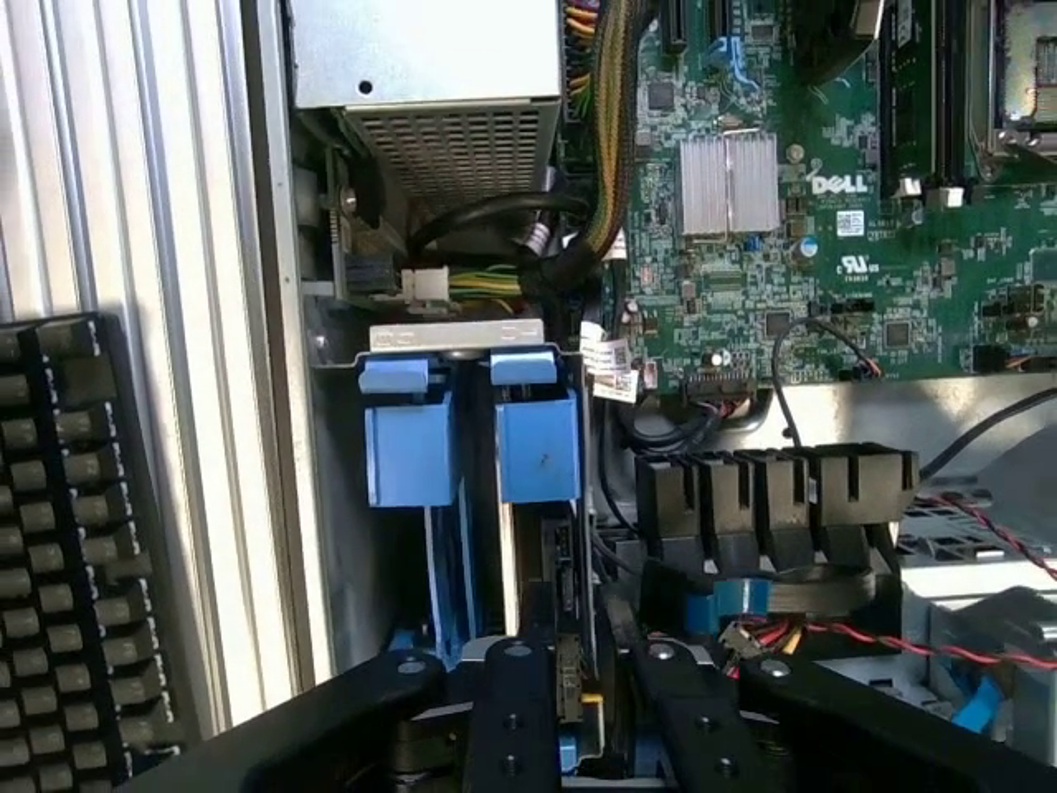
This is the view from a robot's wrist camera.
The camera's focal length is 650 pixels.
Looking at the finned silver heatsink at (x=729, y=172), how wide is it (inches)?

The finned silver heatsink at (x=729, y=172): about 1.8 in.

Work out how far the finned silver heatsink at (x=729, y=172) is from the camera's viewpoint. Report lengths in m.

0.292 m from the camera.

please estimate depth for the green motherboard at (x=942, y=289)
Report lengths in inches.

About 12.1 in from the camera.

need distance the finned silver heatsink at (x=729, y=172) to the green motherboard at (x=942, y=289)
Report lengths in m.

~0.119 m

